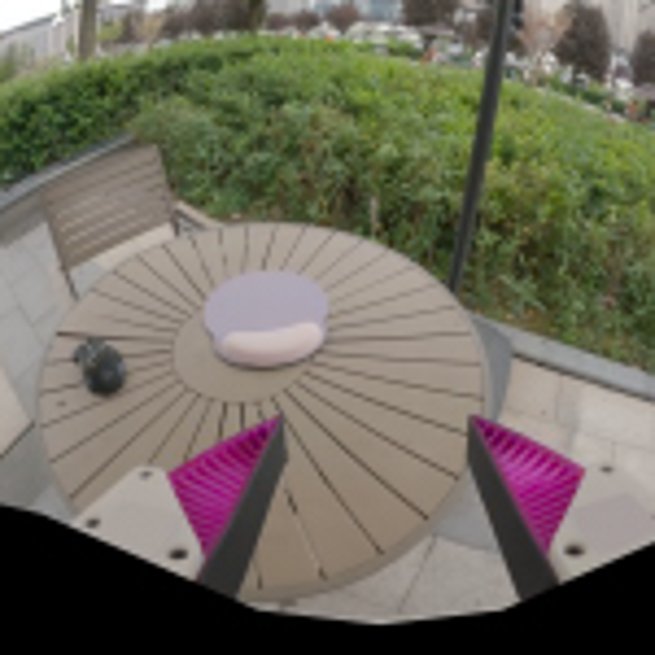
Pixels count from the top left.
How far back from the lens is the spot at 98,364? 52.5 cm
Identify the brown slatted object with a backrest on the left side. It is an outdoor chair.
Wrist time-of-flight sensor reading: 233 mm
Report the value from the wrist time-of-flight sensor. The wrist time-of-flight sensor reads 233 mm.
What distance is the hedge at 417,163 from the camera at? 172.9 cm
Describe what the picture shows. A gripper with magenta ribbed fingers reaches over a round slatted table holding a purplish rounded pad and a small dark object, with a chair and greenery nearby.
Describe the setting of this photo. It is an outdoor paved seating area beside green bushes.
